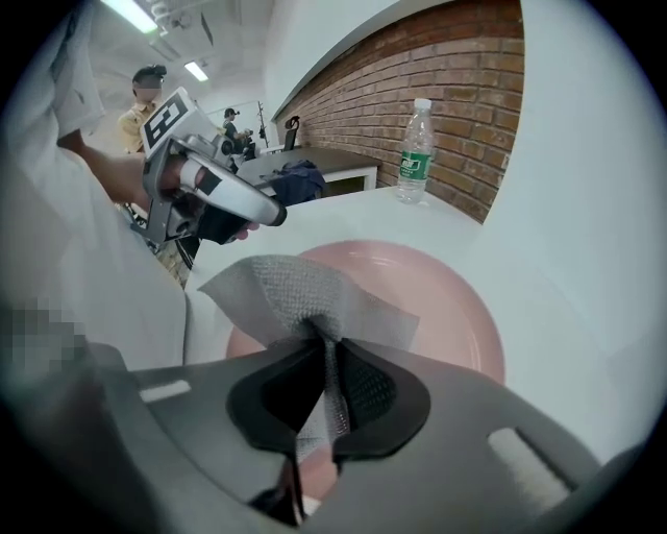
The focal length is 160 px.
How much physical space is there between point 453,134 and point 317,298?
68.1 cm

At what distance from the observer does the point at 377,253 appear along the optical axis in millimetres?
201

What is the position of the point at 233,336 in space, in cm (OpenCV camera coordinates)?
(-9.6, 7.3, 12.9)

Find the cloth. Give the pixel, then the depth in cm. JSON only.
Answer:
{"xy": [302, 297], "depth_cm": 8.7}

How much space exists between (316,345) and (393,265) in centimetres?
14.4

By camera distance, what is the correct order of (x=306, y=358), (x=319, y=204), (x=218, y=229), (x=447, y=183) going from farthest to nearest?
(x=447, y=183) → (x=319, y=204) → (x=218, y=229) → (x=306, y=358)

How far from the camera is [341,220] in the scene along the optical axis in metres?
0.311

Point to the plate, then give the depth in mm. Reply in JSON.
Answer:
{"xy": [443, 304], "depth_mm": 152}

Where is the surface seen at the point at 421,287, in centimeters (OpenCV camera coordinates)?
(10.7, 3.2, 17.3)

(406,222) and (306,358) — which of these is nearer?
(306,358)

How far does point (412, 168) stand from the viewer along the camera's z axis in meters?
0.286

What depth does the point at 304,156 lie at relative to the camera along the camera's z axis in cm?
101.0

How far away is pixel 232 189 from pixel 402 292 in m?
0.208

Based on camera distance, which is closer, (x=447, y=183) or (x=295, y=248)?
(x=295, y=248)

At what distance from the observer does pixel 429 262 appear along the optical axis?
6.90 inches

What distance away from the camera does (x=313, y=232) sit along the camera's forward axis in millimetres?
289

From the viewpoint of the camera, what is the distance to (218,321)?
173mm

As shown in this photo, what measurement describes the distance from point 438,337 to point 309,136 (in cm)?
228.4

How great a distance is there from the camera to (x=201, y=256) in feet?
0.873

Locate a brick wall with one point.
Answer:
(418, 62)
